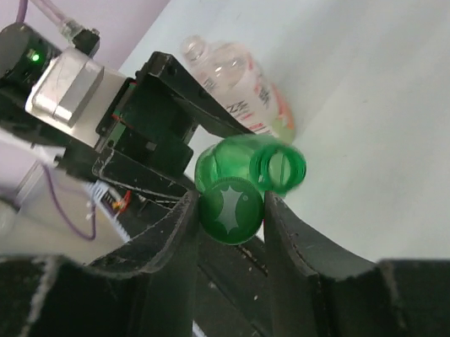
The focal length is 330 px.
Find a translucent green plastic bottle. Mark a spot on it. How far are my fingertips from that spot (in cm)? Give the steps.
Where the fingertips would meet: at (232, 196), depth ≈ 14.9 cm
Translucent green plastic bottle: at (258, 158), depth ≈ 20.5 cm
Ahead = object depth - fingertip depth = 20.5 - 14.9 = 5.6 cm
Right of the fingertips ≈ 1.6 cm
Down from the fingertips ≈ -1.7 cm
Total distance = √(ahead² + right² + down²) = √(5.6² + 1.6² + (-1.7)²) = 6.1 cm
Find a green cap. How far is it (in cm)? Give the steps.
Position in the image: (232, 202)
Edges: (231, 177), (231, 244)
Apparent size = 244 - 177 = 67 px
Physical size ≈ 2.9 cm
Depth = focal length × physical size / apparent size = 330 × 2.9 / 67 = 14.3 cm
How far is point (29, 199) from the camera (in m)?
0.802
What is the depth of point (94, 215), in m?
0.657
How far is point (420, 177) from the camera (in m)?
0.400
